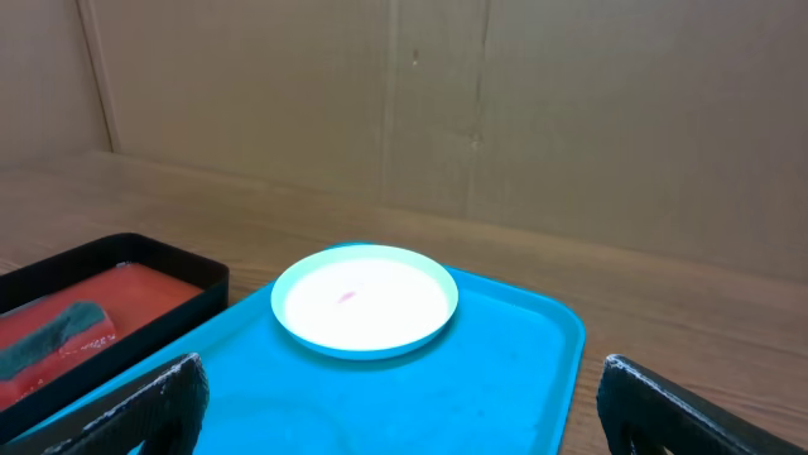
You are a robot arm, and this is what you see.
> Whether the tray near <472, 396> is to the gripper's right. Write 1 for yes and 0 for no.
1
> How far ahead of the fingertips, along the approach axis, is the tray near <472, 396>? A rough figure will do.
16 cm
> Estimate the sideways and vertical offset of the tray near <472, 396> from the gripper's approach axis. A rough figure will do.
right: 6 cm and down: 18 cm
